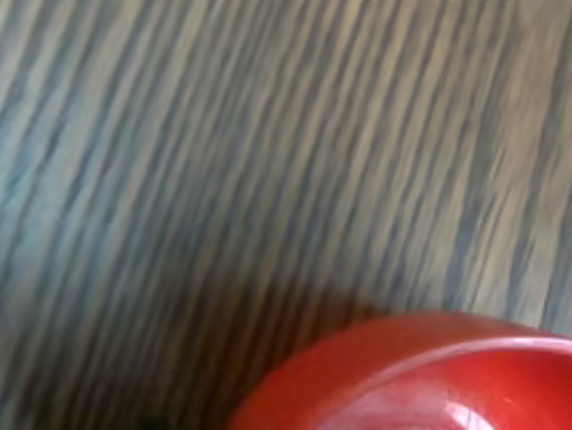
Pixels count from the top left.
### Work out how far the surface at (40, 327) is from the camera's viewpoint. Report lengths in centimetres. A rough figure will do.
10

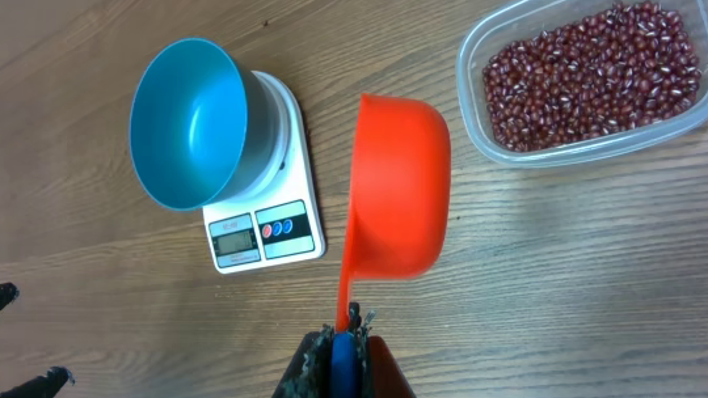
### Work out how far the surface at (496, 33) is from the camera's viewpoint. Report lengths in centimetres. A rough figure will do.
31

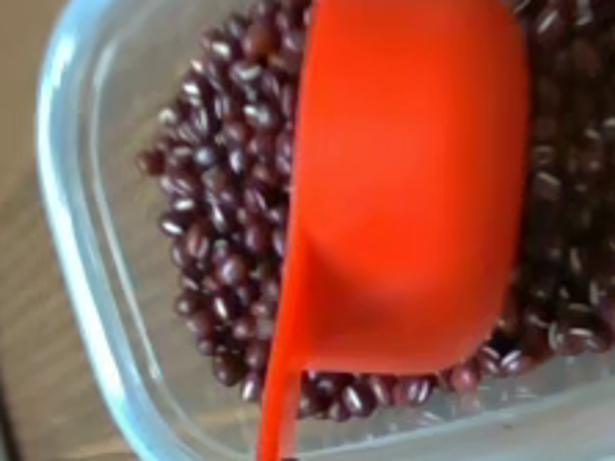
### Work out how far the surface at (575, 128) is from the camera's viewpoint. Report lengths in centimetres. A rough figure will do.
16

